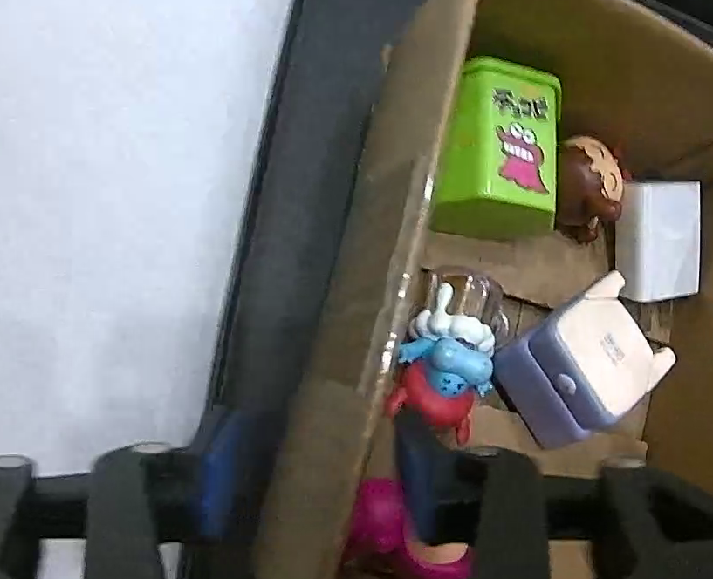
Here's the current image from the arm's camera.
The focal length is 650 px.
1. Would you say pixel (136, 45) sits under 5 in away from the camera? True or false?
False.
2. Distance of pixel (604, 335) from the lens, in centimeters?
20 cm.
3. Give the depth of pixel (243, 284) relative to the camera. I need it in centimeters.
24 cm.
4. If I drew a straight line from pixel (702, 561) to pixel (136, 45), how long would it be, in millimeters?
263 mm.
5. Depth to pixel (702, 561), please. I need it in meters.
0.07 m.
